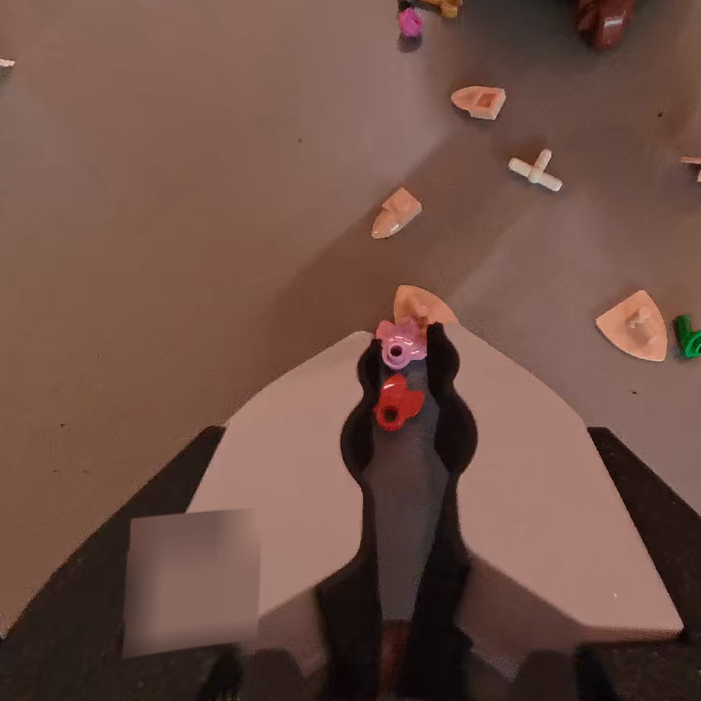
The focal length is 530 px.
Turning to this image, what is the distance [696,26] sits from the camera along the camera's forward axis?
0.155 meters

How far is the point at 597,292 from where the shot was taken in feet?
0.460

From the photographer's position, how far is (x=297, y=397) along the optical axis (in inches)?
4.03

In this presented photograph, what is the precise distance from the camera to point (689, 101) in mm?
149

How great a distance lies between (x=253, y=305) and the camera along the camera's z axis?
0.517 ft

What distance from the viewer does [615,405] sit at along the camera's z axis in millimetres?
132

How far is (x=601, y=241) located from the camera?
0.144 meters

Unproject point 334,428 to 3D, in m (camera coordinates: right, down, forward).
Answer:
(-0.002, 0.014, 0.094)

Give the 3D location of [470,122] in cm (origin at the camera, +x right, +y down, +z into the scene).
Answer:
(3.7, -6.8, 16.0)

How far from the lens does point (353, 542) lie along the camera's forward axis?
2.85 inches

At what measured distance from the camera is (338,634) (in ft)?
0.233
